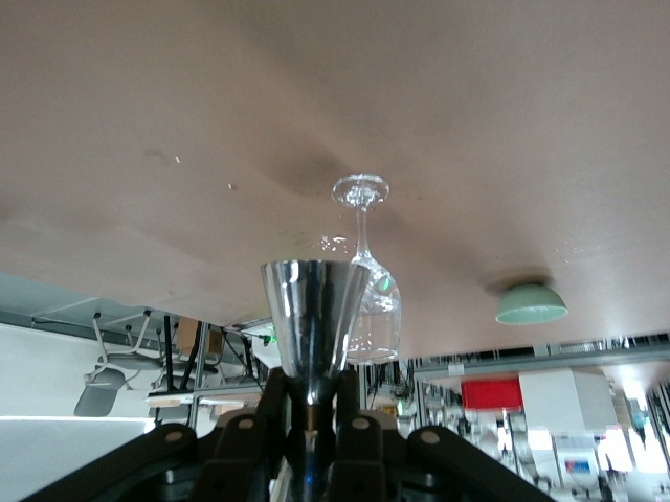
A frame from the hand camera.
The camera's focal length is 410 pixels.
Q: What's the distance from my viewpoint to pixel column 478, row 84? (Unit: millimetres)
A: 340 mm
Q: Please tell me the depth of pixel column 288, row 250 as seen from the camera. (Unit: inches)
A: 25.1 in
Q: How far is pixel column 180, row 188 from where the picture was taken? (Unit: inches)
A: 18.7 in
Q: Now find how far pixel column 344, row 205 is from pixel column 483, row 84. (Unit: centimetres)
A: 22.4 cm
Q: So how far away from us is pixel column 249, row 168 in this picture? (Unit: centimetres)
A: 44.3 cm
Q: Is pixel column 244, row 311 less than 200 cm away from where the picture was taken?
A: yes
